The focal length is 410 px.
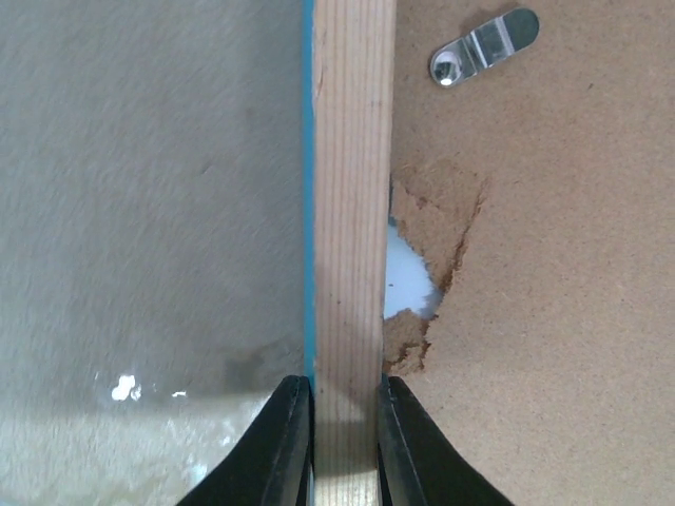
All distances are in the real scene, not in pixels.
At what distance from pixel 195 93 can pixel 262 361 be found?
62mm

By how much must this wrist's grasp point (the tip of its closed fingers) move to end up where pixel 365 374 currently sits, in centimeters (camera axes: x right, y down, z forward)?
(0.4, -1.0, -1.5)

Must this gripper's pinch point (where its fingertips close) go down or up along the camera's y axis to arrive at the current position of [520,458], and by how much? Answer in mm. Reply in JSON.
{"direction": "down", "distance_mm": 19}

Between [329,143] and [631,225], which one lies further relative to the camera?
[631,225]

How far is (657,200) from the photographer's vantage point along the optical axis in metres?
0.10

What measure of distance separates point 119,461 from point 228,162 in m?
0.08

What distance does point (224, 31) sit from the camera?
0.272 feet

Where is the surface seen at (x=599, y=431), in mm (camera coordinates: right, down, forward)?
(68, 46, 107)

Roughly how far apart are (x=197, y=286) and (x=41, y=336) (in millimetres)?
35

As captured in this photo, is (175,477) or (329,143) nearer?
(329,143)

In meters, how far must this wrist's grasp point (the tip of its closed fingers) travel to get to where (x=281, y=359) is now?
0.02

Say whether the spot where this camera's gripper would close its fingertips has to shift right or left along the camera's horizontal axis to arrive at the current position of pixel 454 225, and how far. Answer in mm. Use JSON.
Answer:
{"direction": "right", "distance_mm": 24}

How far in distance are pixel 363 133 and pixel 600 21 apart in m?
0.06

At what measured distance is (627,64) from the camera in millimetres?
88

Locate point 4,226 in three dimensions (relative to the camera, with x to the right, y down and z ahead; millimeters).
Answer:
(-68, -6, 83)

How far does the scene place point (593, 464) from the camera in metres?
0.11

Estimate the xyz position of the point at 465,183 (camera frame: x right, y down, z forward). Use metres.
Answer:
(0.027, -0.015, 0.088)

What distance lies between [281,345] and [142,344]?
0.104 feet

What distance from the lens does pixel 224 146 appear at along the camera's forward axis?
8.8cm

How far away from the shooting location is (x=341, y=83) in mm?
69

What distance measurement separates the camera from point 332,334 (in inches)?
3.08

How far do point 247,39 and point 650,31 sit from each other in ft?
0.28

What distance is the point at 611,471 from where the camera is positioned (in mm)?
110

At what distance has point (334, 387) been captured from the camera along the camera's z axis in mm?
81
